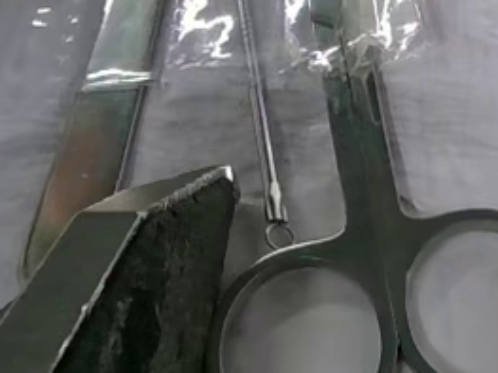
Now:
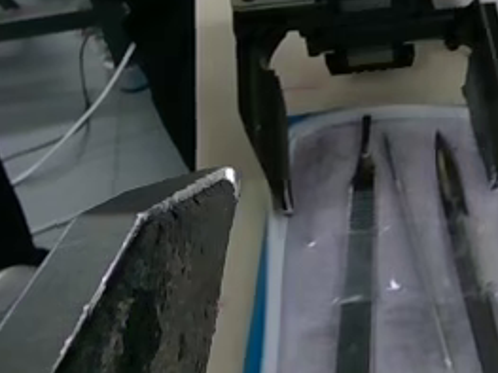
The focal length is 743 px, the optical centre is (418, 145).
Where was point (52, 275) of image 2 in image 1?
on the gripper
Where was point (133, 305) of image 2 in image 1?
on the gripper
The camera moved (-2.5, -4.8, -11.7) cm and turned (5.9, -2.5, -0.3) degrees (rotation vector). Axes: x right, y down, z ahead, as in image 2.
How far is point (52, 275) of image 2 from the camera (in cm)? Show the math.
In image 1: it moves with the camera, so can't triangulate
Estimated depth ≈ 6.5 cm
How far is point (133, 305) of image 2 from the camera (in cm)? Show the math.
In image 1: it moves with the camera, so can't triangulate
Estimated depth ≈ 6.8 cm
